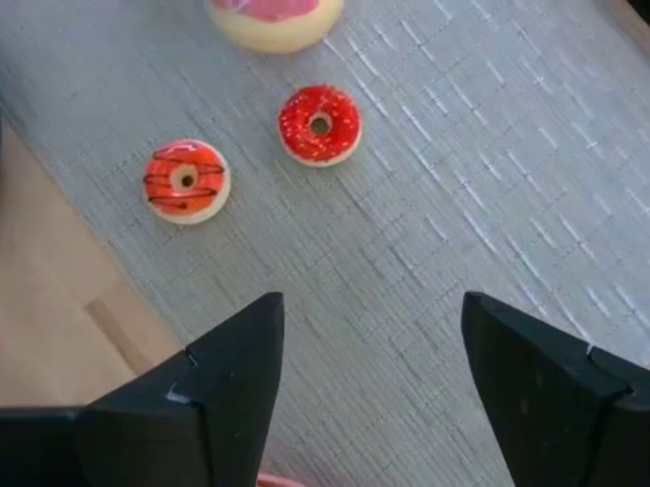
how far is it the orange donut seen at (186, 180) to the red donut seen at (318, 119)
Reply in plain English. Straight line: 90 millimeters.
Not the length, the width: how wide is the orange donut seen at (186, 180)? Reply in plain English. My estimate is 47 millimeters.
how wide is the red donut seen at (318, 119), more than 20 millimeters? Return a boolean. True
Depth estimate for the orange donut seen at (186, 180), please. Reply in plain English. 270 millimeters, roughly.
